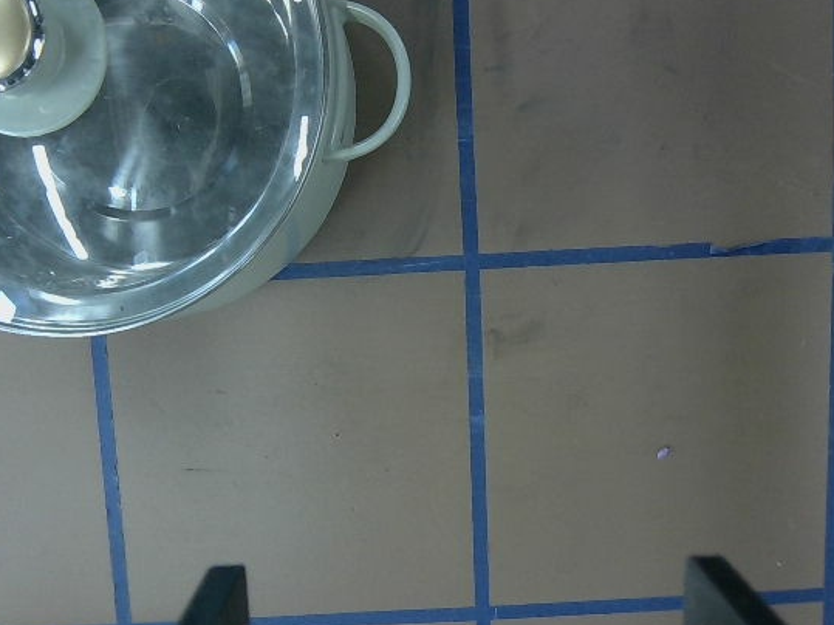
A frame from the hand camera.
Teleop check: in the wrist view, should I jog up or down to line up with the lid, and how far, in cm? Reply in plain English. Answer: Target offset 11.9 cm up.
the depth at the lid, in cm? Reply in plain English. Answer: About 37.9 cm.
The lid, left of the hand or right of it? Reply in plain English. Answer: I'd say left.
